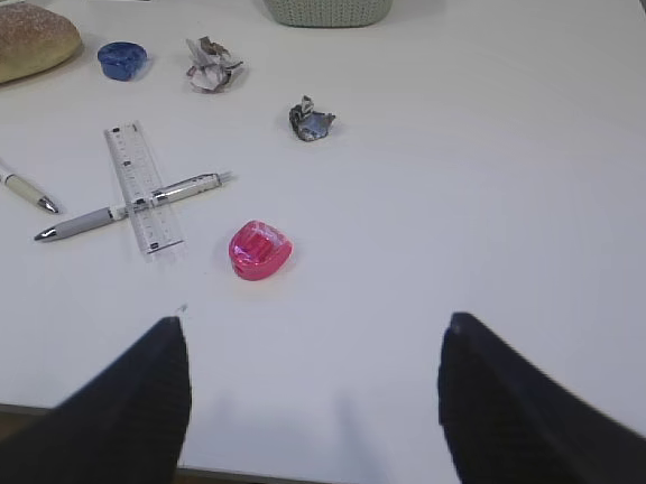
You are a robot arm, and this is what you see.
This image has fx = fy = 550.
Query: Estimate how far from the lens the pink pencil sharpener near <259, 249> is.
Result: 37.6 cm
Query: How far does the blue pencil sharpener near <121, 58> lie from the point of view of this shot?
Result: 50.3 cm
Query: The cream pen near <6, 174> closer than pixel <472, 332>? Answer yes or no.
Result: no
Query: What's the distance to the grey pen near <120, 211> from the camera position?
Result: 40.7 cm
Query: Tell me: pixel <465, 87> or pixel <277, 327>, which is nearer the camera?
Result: pixel <277, 327>
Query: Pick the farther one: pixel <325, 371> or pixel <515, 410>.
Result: pixel <325, 371>
